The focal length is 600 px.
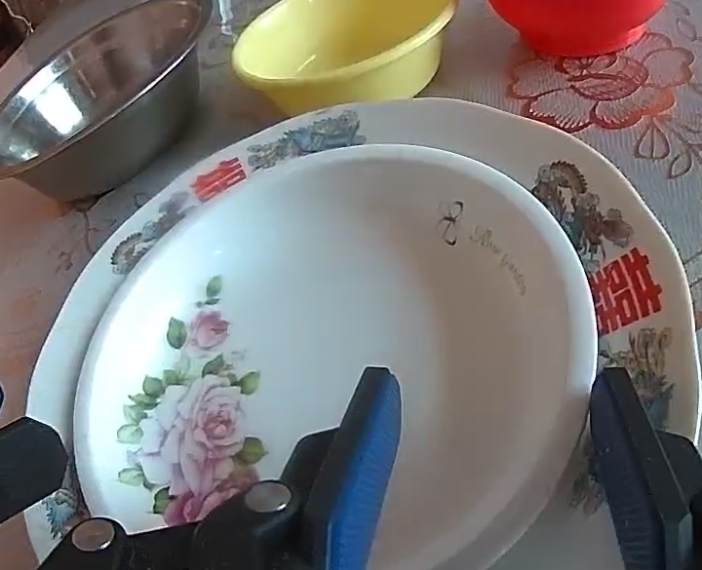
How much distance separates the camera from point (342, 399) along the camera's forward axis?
0.171 m

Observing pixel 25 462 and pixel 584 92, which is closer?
pixel 25 462

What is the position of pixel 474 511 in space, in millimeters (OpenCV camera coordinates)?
(25, 50, 122)

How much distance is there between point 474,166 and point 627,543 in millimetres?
125

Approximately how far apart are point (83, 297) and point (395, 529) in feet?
0.447

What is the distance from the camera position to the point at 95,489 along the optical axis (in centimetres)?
15.2

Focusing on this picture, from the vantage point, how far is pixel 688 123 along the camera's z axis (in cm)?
21.2

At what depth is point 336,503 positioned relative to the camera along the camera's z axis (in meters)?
0.085

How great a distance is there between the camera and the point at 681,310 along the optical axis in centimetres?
12.2

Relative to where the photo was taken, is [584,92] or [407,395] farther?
[584,92]

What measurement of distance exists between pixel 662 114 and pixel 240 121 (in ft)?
0.718

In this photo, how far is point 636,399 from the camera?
0.100 m

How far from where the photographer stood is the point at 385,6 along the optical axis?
30.1cm

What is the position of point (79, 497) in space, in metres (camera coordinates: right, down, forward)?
(-0.083, 0.063, 0.157)

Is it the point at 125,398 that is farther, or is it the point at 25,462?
the point at 125,398

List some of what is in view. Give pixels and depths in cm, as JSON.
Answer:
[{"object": "yellow bowl", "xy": [340, 40], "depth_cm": 31.7}, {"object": "steel bowl", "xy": [97, 98], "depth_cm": 36.6}]

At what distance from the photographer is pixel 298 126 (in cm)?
22.1
